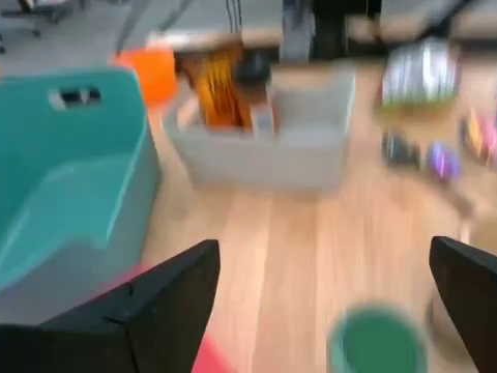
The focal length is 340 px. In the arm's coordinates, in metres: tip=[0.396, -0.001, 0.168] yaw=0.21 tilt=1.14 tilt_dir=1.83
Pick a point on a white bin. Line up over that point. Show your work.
White bin: pixel (294, 161)
Going straight down, the gripper lands at: (327, 336)
Error right in the image ≈ -0.020 m
Error up in the image ≈ 0.191 m
Image right, in the arm's axes = (cos(yaw), sin(yaw)) = (cos(0.21), sin(0.21)) = (0.978, 0.208)
Image up, in the arm's axes = (-sin(yaw), cos(yaw)) = (-0.208, 0.978)
Move = error right × image right + error up × image up = -0.020 × (0.978, 0.208) + 0.191 × (-0.208, 0.978) = (-0.059, 0.183) m
New position = tip + move = (0.396, -0.001) + (-0.059, 0.183) = (0.337, 0.182) m
Length of the move = √((-0.059)² + 0.183²) = 0.192 m
Lined up before the move (within 0.02 m)? 0.192 ≥ 0.02, so no
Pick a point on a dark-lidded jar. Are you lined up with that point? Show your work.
Dark-lidded jar: pixel (251, 73)
Going straight down, the gripper lands at: (327, 336)
Error right in the image ≈ -0.061 m
Error up in the image ≈ 0.273 m
Image right, in the arm's axes = (cos(yaw), sin(yaw)) = (cos(0.21), sin(0.21)) = (0.978, 0.208)
Image up, in the arm's axes = (-sin(yaw), cos(yaw)) = (-0.208, 0.978)
Move = error right × image right + error up × image up = -0.061 × (0.978, 0.208) + 0.273 × (-0.208, 0.978) = (-0.116, 0.254) m
New position = tip + move = (0.396, -0.001) + (-0.116, 0.254) = (0.280, 0.253) m
Length of the move = √((-0.116)² + 0.254²) = 0.279 m
Lined up (within 0.02 m)? 0.279 ≥ 0.02, so no
